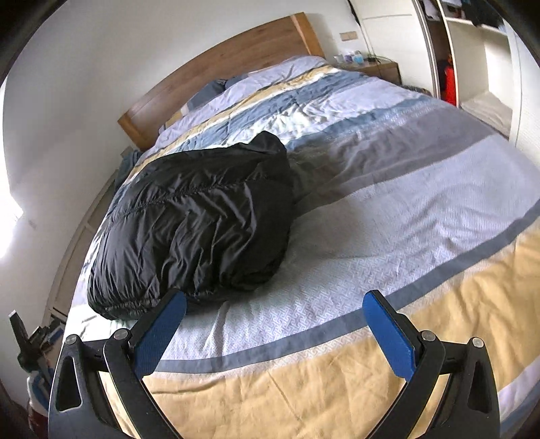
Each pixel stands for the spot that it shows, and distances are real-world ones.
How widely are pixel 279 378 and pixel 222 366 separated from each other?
0.086 meters

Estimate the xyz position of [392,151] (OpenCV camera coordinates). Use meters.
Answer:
(0.226, -0.152, 0.334)

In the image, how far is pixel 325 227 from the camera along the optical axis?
303 mm

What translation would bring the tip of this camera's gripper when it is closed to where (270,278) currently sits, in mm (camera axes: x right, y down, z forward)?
(-7, 32, 163)

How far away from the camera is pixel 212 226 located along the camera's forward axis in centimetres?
26.1

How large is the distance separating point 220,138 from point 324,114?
0.454 meters

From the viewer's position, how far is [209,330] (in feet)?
0.924

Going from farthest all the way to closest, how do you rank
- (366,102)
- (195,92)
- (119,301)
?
(195,92), (366,102), (119,301)

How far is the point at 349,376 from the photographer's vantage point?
0.174 m

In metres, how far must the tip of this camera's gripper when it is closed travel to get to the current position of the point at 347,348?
0.141

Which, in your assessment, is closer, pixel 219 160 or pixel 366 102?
pixel 219 160

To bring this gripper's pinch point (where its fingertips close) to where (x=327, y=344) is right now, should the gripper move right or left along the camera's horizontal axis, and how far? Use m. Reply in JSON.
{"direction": "right", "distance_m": 0.059}

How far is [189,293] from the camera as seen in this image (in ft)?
0.824

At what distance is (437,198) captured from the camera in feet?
0.797

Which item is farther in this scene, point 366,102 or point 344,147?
point 366,102

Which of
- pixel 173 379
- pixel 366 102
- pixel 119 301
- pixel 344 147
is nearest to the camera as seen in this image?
pixel 173 379

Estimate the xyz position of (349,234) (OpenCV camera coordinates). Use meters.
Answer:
(0.105, 0.005, 0.279)

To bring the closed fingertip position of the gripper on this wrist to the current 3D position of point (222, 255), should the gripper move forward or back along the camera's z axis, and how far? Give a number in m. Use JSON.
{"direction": "forward", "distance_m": 0.114}

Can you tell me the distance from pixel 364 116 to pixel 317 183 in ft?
0.911

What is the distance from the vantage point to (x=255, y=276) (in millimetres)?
261

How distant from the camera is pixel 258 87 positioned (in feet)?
3.659

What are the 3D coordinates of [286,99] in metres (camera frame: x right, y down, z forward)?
(0.050, -0.582, 0.793)

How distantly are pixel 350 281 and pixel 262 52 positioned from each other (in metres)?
1.776

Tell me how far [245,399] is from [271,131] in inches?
26.72

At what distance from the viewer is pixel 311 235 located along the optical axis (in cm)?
30.7

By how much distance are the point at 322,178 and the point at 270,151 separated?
0.110 meters
